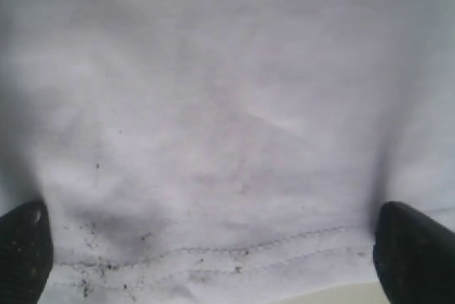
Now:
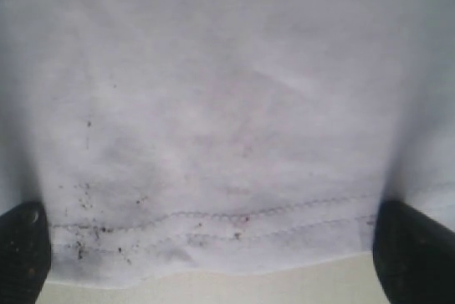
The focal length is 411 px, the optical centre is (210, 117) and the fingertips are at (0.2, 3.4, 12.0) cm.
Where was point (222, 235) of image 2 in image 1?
[223, 269]
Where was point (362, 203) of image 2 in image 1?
[351, 233]
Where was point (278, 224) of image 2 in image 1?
[276, 256]
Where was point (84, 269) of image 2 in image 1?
out of view
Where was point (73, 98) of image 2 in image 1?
[81, 142]
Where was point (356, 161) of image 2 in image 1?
[344, 194]
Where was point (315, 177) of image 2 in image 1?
[308, 210]
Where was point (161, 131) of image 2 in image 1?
[163, 172]
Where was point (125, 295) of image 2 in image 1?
out of view
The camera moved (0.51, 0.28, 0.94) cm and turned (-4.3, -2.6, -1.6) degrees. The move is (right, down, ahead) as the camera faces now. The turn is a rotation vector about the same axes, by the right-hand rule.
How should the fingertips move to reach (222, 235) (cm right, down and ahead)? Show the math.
In image 1: (223, 269)
Lens distortion: small
Without the rotation = (223, 269) rotated by (4.3, 2.6, 1.6) degrees = (237, 236)
Parallax in x = 237 - 222 = 15 px
Pixels from centre = 237 - 210 = 27 px
Depth = (focal length × move right - pixels from centre × move ahead) / parallax = (411 × 0.51 - 27 × 0.94) / 15 = (209.61 - 25.38) / 15 = 184.23 / 15 = 12.3 cm
Right of the camera = (x - centre x) × depth / focal length = (222 - 210) × 12.3 / 411 = 0.4 cm
Down from the camera = (y - centre y) × depth / focal length = (235 - 117) × 12.3 / 411 = 3.5 cm
Offset = (right, down, depth) - fingertips = (0.4, 3.5, 12.3) - (0.2, 3.4, 12.0) = (0.2, 0.1, 0.3) cm
If I closed now, would that point be between the fingertips? yes
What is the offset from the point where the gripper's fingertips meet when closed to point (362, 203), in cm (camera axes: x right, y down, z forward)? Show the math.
In image 1: (351, 233)
Lens distortion: small
Without the rotation = (351, 233) rotated by (4.3, 2.6, 1.6) degrees = (366, 206)
Parallax in x = 366 - 362 = 4 px, too small to triangulate
Depth ≈ 11.9 cm
Right of the camera = (x - centre x) × depth / focal length = (362 - 210) × 11.9 / 411 = 4.4 cm
Down from the camera = (y - centre y) × depth / focal length = (203 - 117) × 11.9 / 411 = 2.5 cm
Offset = (right, down, depth) - fingertips = (4.4, 2.5, 11.9) - (0.2, 3.4, 12.0) = (4.2, -0.9, -0.1) cm
If I closed now, would that point be between the fingertips? maybe
